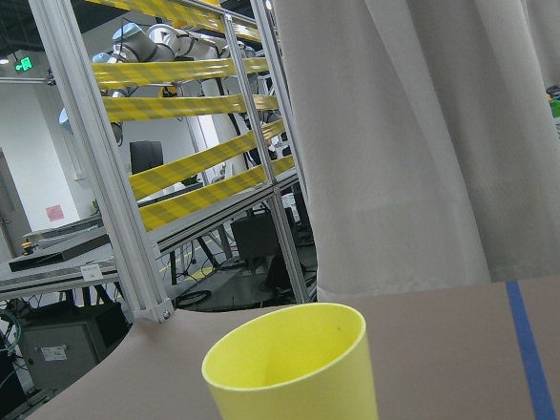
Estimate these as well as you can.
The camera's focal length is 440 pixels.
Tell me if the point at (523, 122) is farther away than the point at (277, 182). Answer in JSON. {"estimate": false}
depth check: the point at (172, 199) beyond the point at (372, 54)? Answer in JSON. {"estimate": true}
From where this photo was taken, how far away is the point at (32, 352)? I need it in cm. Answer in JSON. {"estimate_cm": 204.1}
